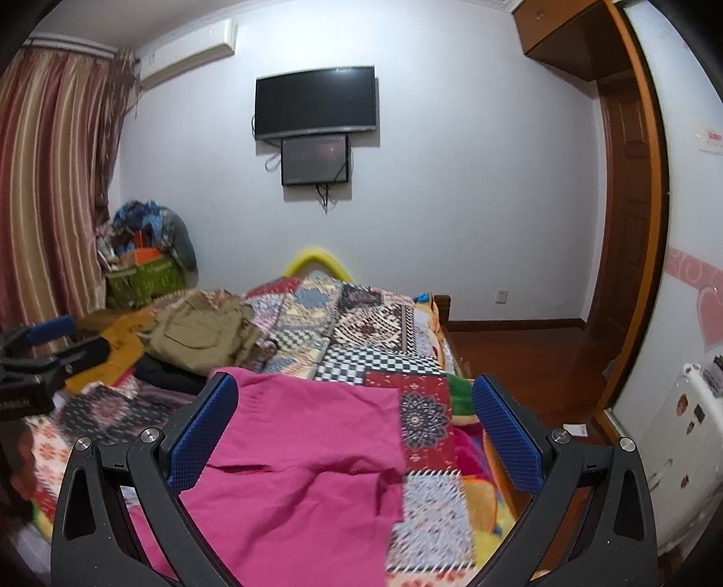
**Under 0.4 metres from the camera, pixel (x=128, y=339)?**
No.

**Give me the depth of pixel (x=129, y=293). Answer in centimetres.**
Maybe 137 centimetres.

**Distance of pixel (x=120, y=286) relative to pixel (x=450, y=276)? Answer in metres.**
About 2.18 metres, straight-line.

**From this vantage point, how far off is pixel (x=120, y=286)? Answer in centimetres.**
Approximately 135 centimetres.

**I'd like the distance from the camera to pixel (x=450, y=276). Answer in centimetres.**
The depth is 173 centimetres.

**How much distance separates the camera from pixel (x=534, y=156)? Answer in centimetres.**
138 centimetres from the camera.

